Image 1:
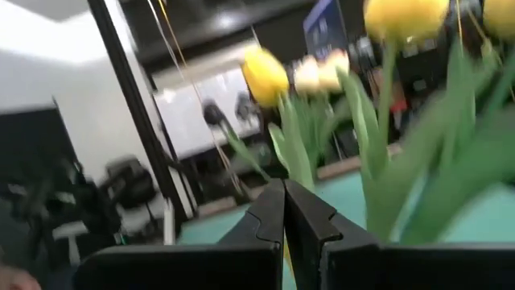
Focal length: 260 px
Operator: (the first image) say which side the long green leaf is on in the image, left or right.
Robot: Right
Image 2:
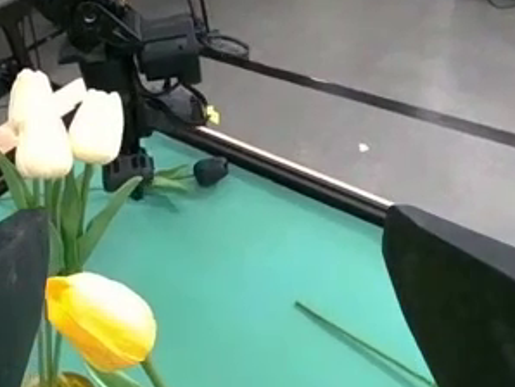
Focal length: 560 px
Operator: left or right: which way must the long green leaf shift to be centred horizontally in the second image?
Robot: Right
